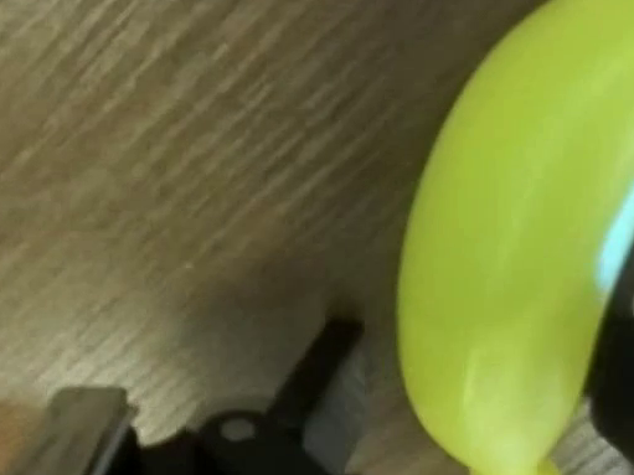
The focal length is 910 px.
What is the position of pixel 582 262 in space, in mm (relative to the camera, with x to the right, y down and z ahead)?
(38, 4, 130)

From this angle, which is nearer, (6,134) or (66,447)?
(66,447)

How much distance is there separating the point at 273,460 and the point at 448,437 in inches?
1.69

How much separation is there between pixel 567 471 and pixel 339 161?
0.080 meters

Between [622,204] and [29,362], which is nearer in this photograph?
[622,204]

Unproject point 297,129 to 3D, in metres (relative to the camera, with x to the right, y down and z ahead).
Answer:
(-0.003, -0.018, 0.154)

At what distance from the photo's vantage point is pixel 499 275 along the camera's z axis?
130 mm

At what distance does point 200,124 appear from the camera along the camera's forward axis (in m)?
0.154

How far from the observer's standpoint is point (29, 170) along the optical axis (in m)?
0.158

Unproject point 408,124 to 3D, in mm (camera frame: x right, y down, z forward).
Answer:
(15, -19, 153)

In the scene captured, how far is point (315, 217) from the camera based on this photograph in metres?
0.160

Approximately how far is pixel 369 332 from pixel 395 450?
2.7 centimetres

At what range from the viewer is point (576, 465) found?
18.0 centimetres

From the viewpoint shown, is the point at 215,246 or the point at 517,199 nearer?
the point at 517,199

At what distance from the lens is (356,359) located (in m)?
0.158

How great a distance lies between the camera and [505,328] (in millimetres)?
133

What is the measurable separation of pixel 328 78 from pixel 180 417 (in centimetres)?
7.4

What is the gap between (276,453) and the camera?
0.376 feet

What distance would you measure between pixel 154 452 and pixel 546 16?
0.081 m

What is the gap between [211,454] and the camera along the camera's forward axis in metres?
0.116
